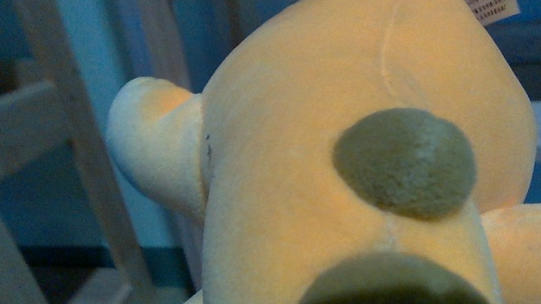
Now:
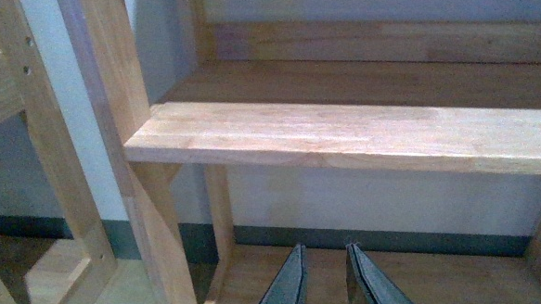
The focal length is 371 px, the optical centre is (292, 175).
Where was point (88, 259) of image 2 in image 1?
[128, 286]
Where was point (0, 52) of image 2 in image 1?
[52, 85]
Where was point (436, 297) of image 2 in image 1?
out of view
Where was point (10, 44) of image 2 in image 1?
[60, 77]
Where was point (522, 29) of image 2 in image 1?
out of view
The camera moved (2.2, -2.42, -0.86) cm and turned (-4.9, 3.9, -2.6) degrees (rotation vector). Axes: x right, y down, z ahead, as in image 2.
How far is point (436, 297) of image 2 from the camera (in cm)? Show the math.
Match in image 1: out of view, so can't triangulate
Estimated depth ≈ 65.8 cm
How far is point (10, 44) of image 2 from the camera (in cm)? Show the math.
Match in image 1: (60, 77)
Lens distortion: small
Corrected for the turn = (60, 77) rotated by (4.9, -3.9, 2.6) degrees = (22, 25)
Shift in y = 25 - 44 = -19 px
Pixels from centre = 25 - 175 = -150 px
Depth = (focal length · move down - pixels from centre · move ahead) / shift = (371 · (-2.42) - (-150) · (-0.86)) / (-19) = (-897.82 - 129) / (-19) = -1026.82 / (-19) = 54.0 cm
